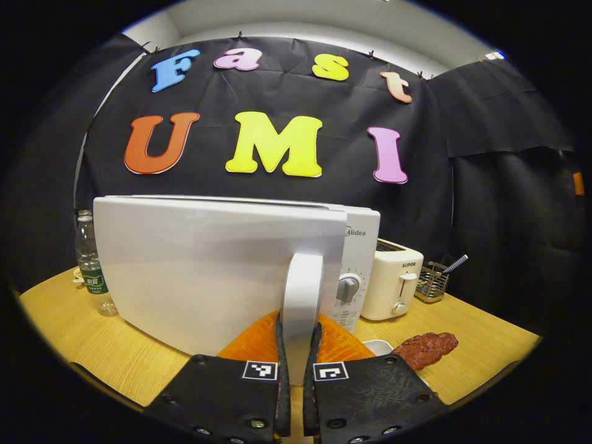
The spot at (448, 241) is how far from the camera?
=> 29.2 inches
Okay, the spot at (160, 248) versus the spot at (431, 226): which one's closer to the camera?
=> the spot at (160, 248)
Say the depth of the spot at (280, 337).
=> 3.4 inches
